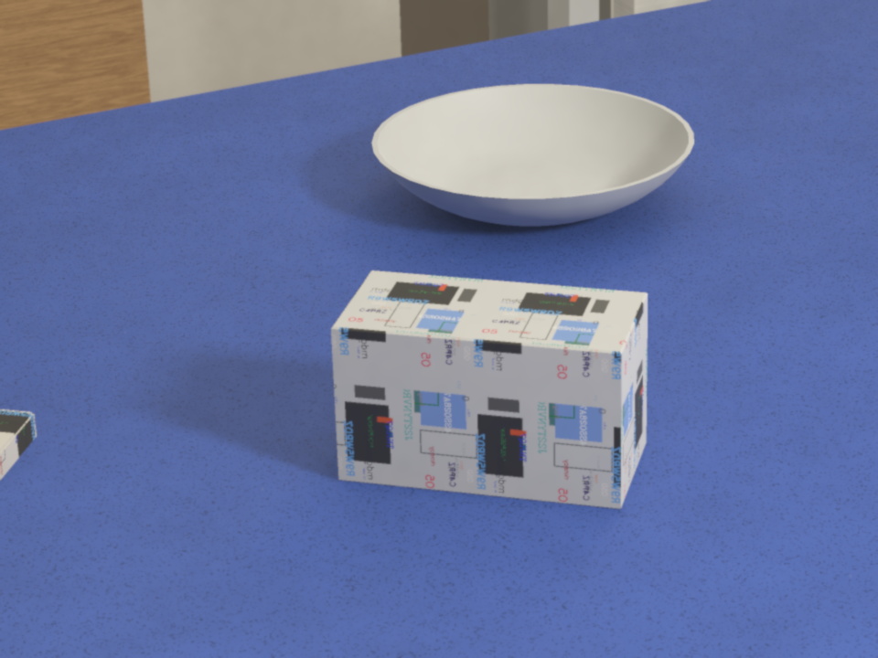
From where the picture was taken, the box seen at (491, 387) is about 103.1 cm away.
Of pixel (570, 527) and pixel (551, 111), the one with the larger depth is pixel (551, 111).
Of pixel (375, 492) and pixel (592, 266), the more distant from the viewpoint is pixel (592, 266).
Between the bowl seen at (533, 152) and pixel (333, 480), the lens is nearest to pixel (333, 480).
Taking pixel (77, 531) as the reference, pixel (587, 95) is farther away by 38.9 cm.
The real-world distance between the bowl seen at (533, 152) and pixel (570, 527) is approximately 43.2 cm.
